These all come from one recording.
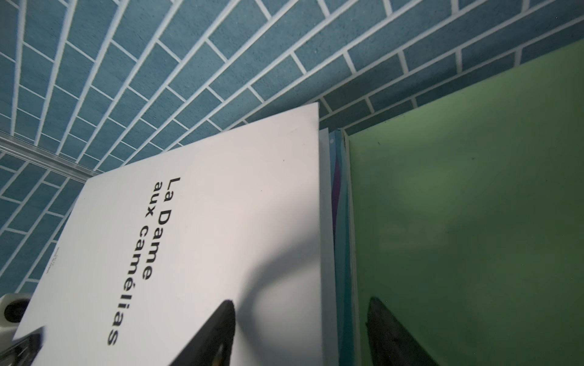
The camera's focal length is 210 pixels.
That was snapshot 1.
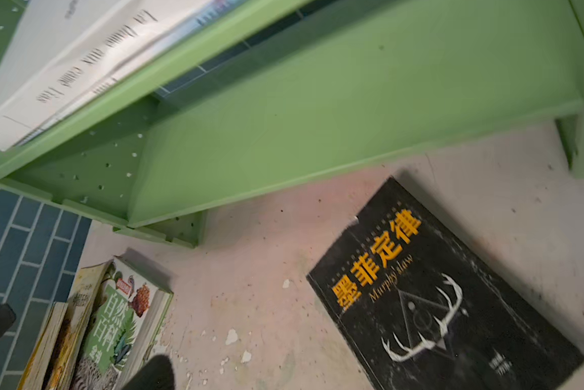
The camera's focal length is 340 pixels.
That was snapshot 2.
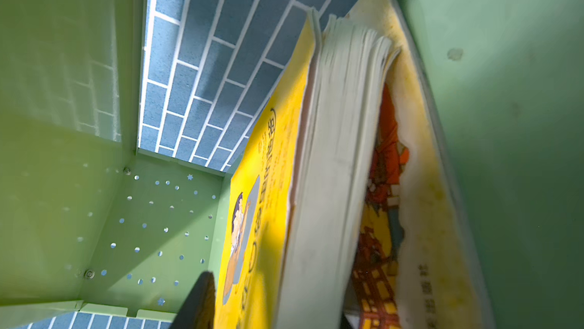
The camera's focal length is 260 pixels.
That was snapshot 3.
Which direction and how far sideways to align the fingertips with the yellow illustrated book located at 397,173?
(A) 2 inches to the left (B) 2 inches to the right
(B) 2 inches to the right
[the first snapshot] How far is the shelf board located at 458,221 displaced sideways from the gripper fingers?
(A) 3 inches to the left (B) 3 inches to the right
(B) 3 inches to the right
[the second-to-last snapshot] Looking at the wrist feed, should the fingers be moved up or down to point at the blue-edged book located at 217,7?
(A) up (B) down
(A) up
